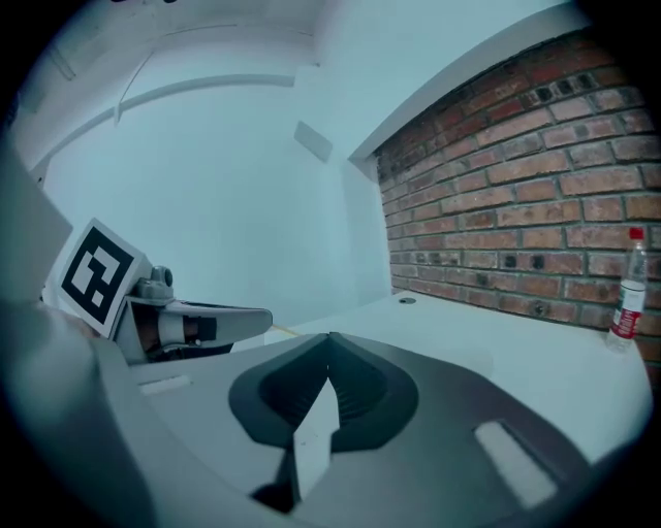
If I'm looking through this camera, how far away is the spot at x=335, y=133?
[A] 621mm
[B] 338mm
[A]
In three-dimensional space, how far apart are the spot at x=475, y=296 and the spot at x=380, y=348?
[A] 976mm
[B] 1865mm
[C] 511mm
[C]
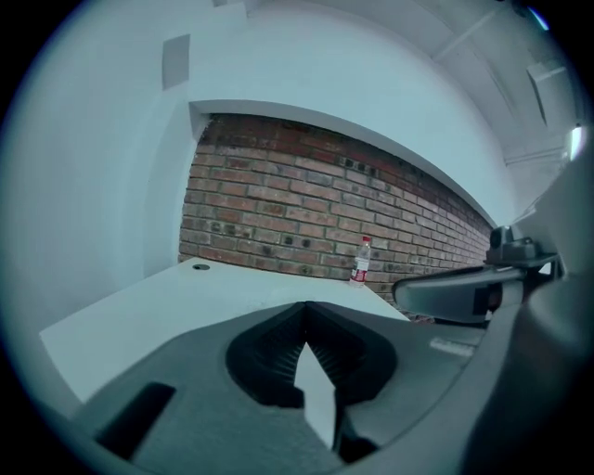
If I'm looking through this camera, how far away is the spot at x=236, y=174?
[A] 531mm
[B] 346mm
[A]
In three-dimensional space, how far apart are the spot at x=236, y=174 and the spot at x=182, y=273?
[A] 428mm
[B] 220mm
[A]
